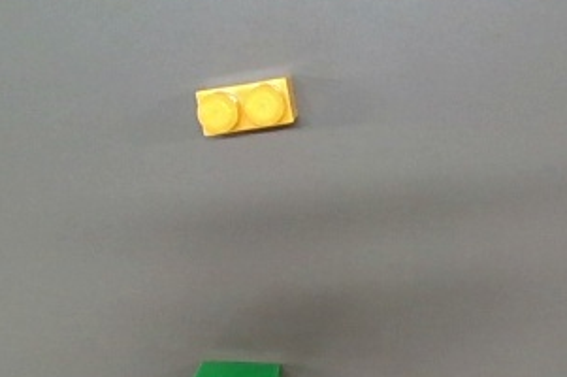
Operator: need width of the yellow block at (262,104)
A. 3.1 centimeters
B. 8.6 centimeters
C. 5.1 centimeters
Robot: A.
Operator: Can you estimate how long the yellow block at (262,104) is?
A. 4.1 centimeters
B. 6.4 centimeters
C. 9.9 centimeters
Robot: B.
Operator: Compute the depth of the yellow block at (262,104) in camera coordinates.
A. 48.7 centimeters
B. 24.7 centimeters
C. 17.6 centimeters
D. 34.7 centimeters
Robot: A.
